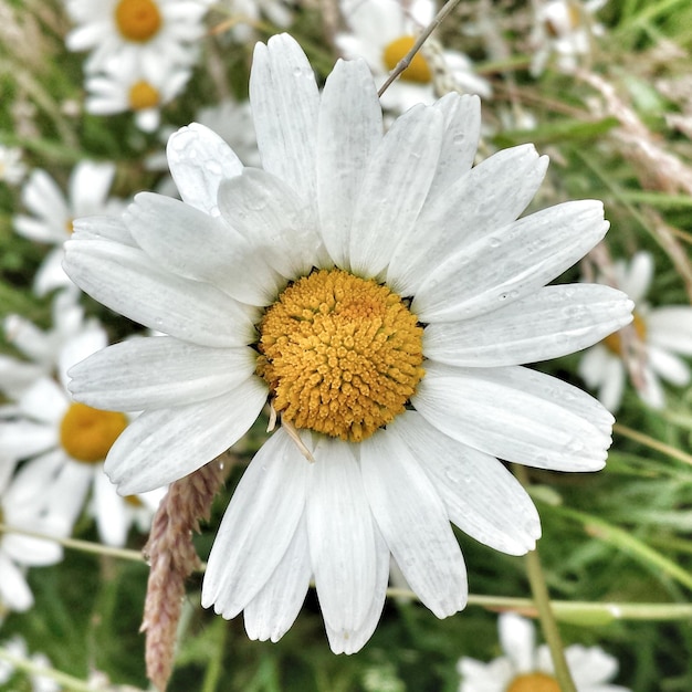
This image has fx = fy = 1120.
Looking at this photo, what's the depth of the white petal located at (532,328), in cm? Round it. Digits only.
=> 10
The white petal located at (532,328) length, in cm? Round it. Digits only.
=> 2
